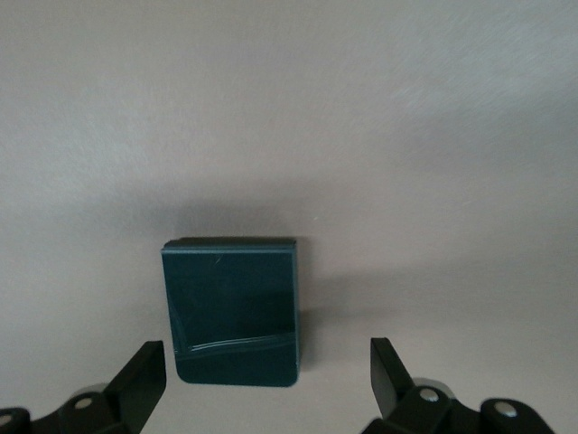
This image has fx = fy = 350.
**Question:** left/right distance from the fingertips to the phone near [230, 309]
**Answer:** 2.0cm to the left, roughly.

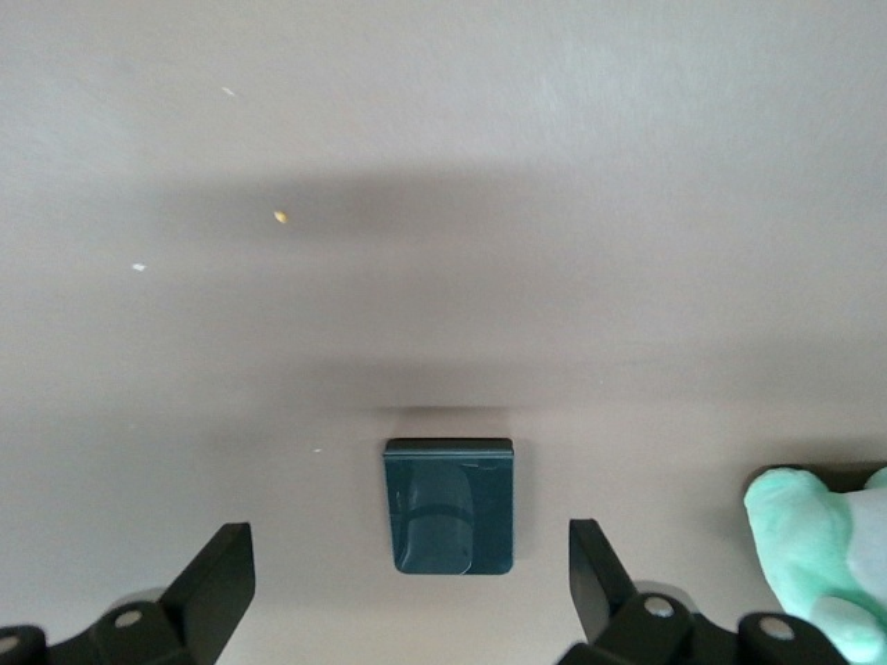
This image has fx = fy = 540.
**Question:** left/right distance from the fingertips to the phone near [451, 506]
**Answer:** 1.4cm to the right, roughly.

